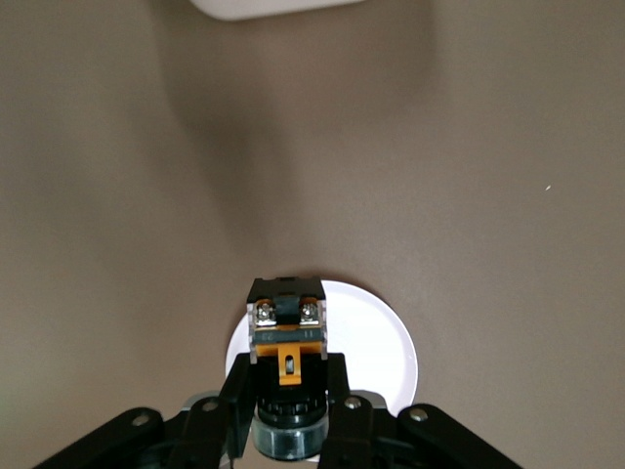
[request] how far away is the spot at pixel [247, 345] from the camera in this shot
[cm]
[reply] Approximately 36.6cm
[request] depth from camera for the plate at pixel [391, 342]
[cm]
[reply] Approximately 36.7cm
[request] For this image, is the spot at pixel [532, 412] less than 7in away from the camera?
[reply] Nope
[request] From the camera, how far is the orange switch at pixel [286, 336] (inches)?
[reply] Approximately 5.1in
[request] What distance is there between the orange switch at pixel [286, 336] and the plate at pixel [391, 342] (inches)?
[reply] Approximately 10.3in
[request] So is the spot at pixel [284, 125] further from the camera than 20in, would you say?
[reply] Nope
